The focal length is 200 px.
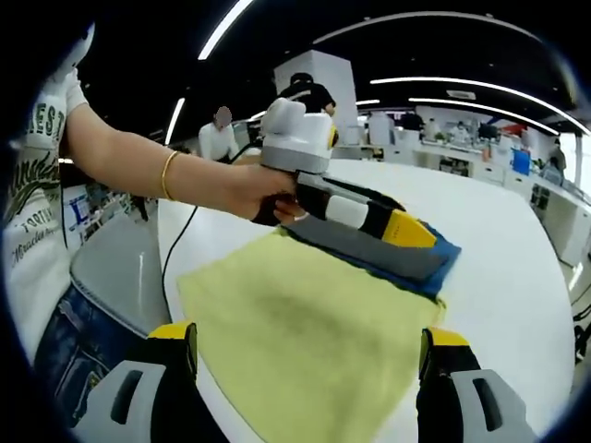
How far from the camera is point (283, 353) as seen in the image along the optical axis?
0.591ft

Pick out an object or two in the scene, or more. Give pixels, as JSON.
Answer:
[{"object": "cable", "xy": [172, 248]}]

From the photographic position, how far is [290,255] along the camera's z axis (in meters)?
0.341

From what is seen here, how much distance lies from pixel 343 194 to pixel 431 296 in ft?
0.612

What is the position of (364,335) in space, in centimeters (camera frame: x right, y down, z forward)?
(6.3, 10.5, 18.6)

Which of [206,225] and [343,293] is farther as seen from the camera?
[206,225]

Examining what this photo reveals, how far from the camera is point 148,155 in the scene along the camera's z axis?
0.519ft

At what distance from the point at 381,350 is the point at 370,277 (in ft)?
0.382

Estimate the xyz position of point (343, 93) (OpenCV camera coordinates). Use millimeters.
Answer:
(655, -2473, 2647)

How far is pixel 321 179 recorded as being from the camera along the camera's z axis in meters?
0.176

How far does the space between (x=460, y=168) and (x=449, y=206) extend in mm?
4562

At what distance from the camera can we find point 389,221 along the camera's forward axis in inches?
5.26

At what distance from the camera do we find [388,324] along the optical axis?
0.630 feet

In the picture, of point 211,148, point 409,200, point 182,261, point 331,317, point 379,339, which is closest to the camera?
point 379,339

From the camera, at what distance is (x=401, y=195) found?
54.4cm

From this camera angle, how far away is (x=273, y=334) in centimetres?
20.3

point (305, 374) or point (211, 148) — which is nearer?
point (305, 374)

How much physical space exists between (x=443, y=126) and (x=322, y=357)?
5.998m
